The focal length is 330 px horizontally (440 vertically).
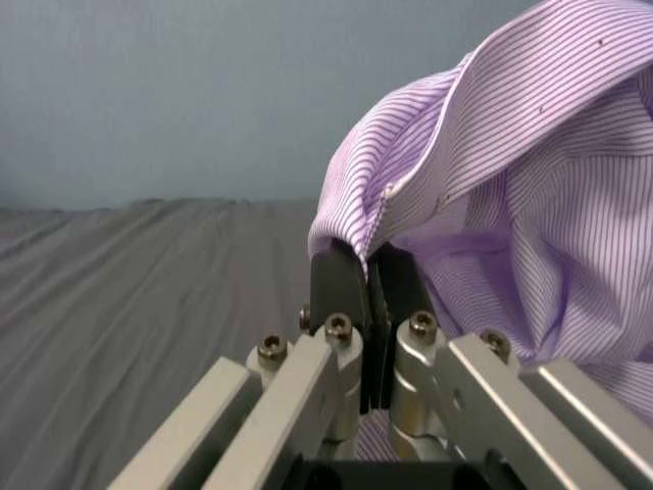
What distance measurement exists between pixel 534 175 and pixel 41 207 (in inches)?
37.30

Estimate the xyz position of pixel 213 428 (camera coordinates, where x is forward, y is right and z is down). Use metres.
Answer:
(0.066, -0.022, 0.027)

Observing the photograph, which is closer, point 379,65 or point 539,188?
point 539,188

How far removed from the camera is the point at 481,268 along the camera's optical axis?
0.17 metres

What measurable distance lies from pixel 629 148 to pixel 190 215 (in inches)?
22.38

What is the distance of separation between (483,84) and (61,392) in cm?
38.1

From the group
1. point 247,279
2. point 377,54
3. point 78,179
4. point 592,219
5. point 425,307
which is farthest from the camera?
point 78,179

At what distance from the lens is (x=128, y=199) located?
706 mm

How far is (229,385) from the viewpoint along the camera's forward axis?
74 mm

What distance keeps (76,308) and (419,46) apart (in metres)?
0.54

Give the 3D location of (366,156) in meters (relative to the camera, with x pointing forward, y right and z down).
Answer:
(0.129, 0.016, -0.026)

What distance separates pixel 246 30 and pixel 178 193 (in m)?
0.29

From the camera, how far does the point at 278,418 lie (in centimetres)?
6.6

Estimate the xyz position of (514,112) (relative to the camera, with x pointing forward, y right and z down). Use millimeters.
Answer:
(126, 72, -38)

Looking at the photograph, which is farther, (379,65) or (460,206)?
(379,65)

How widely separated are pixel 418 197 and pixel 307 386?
0.07 m

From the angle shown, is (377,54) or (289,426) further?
(377,54)

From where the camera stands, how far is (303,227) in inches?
20.28

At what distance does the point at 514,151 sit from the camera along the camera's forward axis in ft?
0.41

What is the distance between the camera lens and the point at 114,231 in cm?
55.2

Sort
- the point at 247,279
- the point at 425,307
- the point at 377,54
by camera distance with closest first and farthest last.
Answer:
the point at 425,307 < the point at 247,279 < the point at 377,54

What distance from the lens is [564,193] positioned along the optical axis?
145 millimetres

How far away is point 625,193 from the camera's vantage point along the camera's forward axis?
0.13 metres
